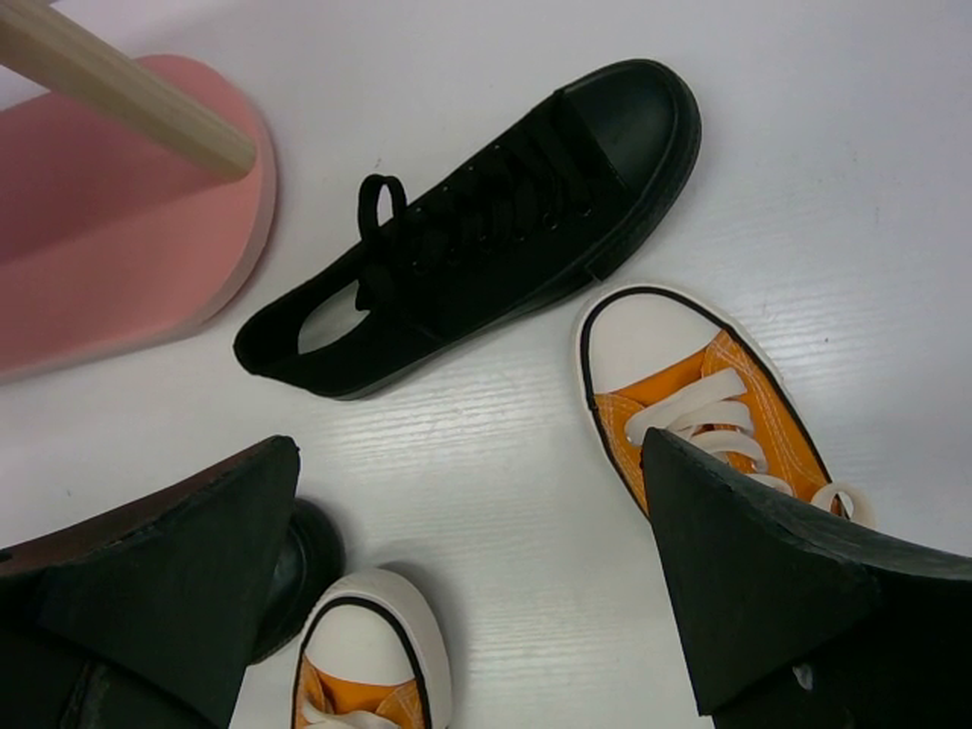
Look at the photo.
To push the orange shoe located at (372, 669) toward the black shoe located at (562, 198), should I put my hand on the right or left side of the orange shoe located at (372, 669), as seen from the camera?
left
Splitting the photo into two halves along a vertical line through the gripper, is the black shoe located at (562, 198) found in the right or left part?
right
